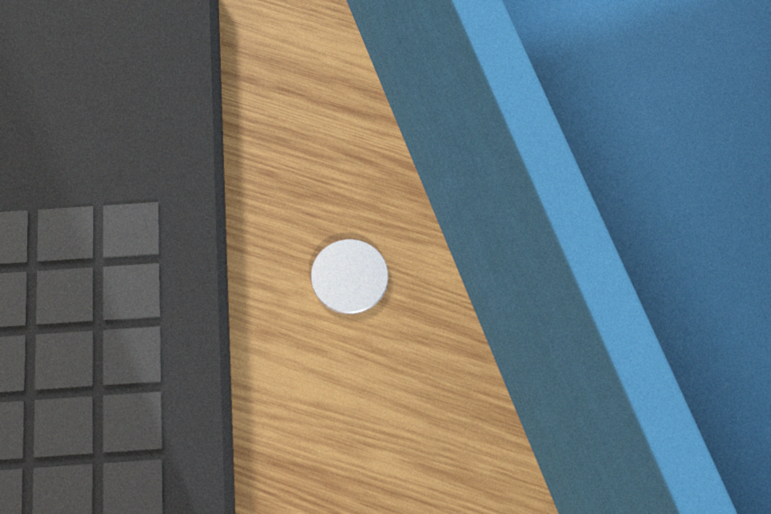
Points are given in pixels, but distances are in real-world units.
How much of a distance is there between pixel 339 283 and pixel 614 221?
8.5 centimetres

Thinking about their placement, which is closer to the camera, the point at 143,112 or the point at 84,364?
the point at 84,364

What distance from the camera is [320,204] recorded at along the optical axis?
397 mm

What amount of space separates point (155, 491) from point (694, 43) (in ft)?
0.706

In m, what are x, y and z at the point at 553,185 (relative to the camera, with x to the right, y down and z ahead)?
(0.035, -0.015, 0.270)

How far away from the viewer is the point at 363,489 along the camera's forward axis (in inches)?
14.50

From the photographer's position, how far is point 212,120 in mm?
393

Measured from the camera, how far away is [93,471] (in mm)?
357

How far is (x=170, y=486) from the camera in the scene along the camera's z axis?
14.03 inches

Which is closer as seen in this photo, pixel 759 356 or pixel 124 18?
pixel 759 356

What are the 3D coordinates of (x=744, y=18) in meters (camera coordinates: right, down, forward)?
(0.115, -0.076, 0.416)

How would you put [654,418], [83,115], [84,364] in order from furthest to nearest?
[83,115] > [84,364] > [654,418]

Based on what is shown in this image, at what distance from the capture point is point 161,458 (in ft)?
1.177

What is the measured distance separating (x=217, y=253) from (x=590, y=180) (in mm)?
115

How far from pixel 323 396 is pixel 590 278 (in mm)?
134

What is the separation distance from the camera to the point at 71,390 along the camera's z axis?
365 millimetres

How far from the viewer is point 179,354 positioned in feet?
1.209
